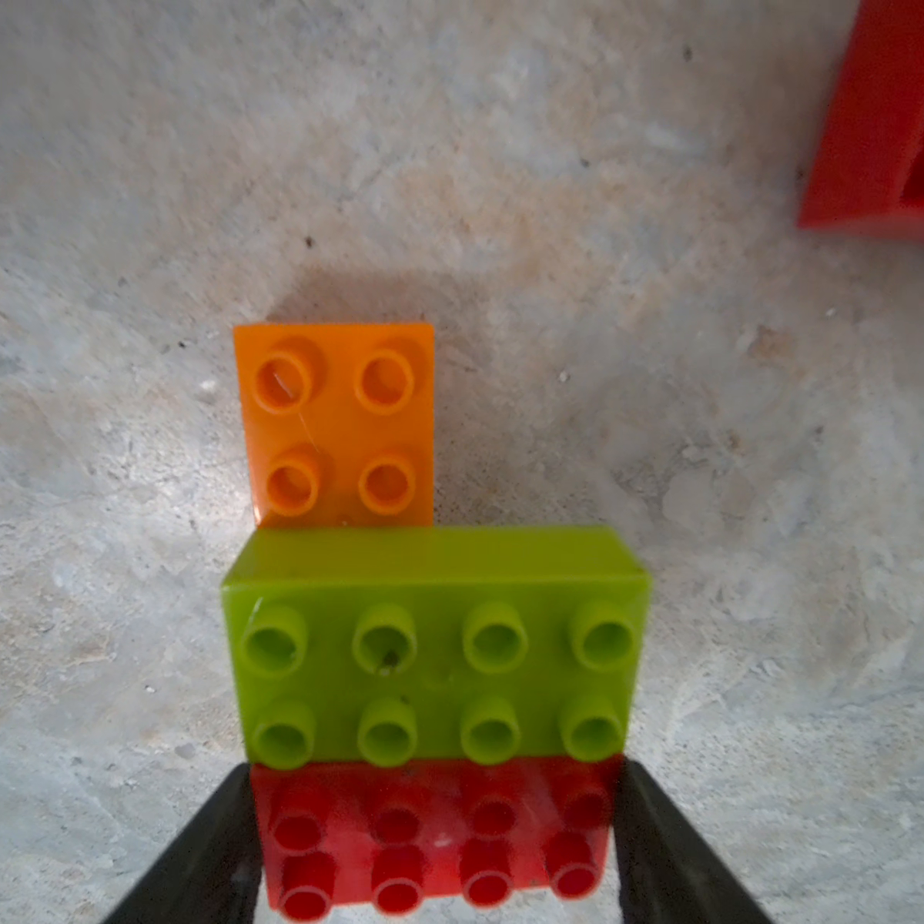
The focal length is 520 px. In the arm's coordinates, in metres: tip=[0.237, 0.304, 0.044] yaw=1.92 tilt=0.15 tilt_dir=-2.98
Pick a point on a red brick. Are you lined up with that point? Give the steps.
Red brick: at (433, 856)
Where the gripper would land: (431, 784)
Gap right in the picture ≈ 0.000 m
Gap up in the picture ≈ -0.006 m
Picture right, in the arm's axes = (cos(yaw), sin(yaw)) = (cos(1.92), sin(1.92)) = (-0.342, 0.940)
Picture up, in the arm's axes = (-sin(yaw), cos(yaw)) = (-0.940, -0.342)
Move = gap right · picture right + gap up · picture up = 0.000 · (-0.342, 0.940) + (-0.006) · (-0.940, -0.342) = (0.006, 0.002) m
Target = tip + move = (0.237, 0.304) + (0.006, 0.002) = (0.243, 0.306) m
Length of the move = √(0.006² + 0.002²) = 0.006 m
Lined up (within 0.02 m)? 0.006 < 0.02, so yes
